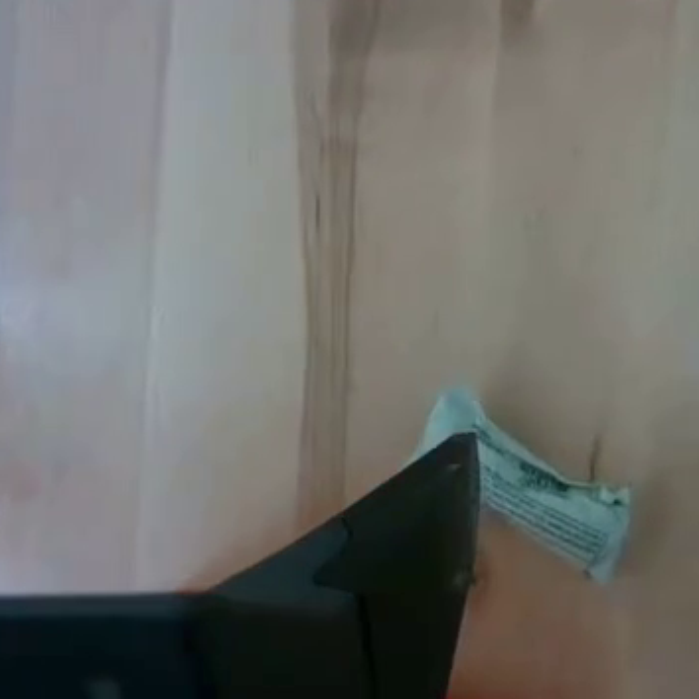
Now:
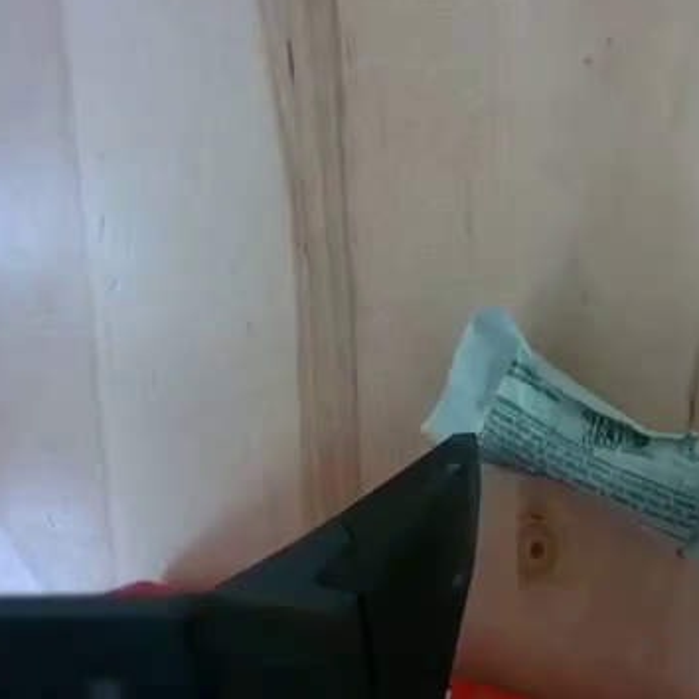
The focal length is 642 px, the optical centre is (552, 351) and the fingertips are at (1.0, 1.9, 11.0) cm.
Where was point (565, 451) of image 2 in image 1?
[505, 490]
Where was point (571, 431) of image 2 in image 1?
[510, 476]
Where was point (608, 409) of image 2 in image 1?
[539, 462]
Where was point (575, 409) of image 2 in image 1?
[514, 461]
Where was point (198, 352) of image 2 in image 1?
[225, 417]
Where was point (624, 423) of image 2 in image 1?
[550, 473]
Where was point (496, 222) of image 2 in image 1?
[459, 327]
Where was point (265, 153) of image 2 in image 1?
[292, 273]
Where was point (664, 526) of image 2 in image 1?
[574, 550]
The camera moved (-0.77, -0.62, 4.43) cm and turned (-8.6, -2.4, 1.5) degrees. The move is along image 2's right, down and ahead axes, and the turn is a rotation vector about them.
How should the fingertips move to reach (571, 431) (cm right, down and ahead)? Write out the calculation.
Match in image 1: (510, 476)
Lens distortion: small
Without the rotation = (510, 476) rotated by (8.6, 2.4, -1.5) degrees = (539, 379)
Parallax in y = 379 - 431 = -52 px
Pixels from centre = 379 - 351 = 28 px
Depth = (focal length * move down - pixels from centre * move ahead) / parallax = (642 * (-0.62) - 28 * 4.43) / (-52) = (-398.04 - 124.04) / (-52) = -522.08 / (-52) = 10.0 cm
Right of the camera = (x - centre x) * depth / focal length = (571 - 552) * 10.0 / 642 = 0.3 cm
Down from the camera = (y - centre y) * depth / focal length = (431 - 351) * 10.0 / 642 = 1.2 cm
From the fingertips = (right, down, depth) - fingertips = (0.3, 1.2, 10.0) - (1.0, 1.9, 11.0) = (-0.7, -0.7, -1.0) cm
Between the fingers? yes
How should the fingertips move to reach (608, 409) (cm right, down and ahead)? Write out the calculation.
Match in image 1: (539, 462)
Lens distortion: small
Without the rotation = (539, 462) rotated by (8.6, 2.4, -1.5) degrees = (568, 365)
Parallax in y = 365 - 409 = -44 px
Pixels from centre = 365 - 351 = 14 px
Depth = (focal length * move down - pixels from centre * move ahead) / parallax = (642 * (-0.62) - 14 * 4.43) / (-44) = (-398.04 - 62.02) / (-44) = -460.06 / (-44) = 10.5 cm
Right of the camera = (x - centre x) * depth / focal length = (608 - 552) * 10.5 / 642 = 0.9 cm
Down from the camera = (y - centre y) * depth / focal length = (409 - 351) * 10.5 / 642 = 0.9 cm
From the fingertips = (right, down, depth) - fingertips = (0.9, 0.9, 10.5) - (1.0, 1.9, 11.0) = (-0.1, -1.0, -0.5) cm
Between the fingers? maybe
